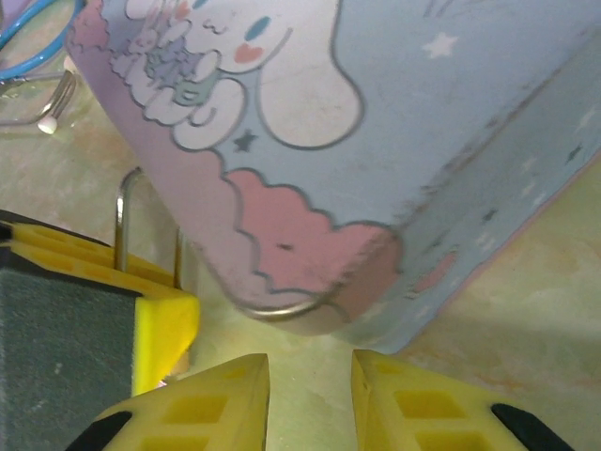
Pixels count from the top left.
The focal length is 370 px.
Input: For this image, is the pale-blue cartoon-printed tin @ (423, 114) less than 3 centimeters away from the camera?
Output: no
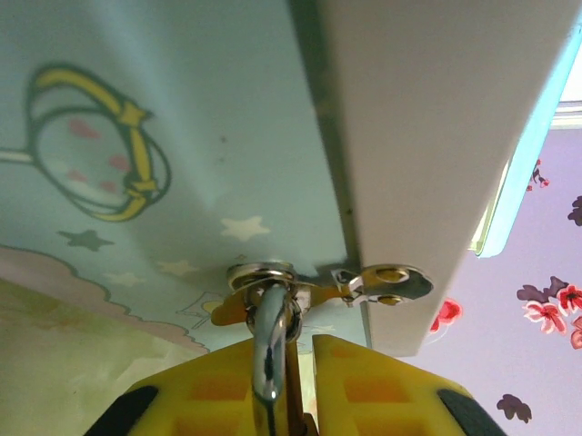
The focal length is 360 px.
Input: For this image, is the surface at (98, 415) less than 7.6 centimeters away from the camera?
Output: no
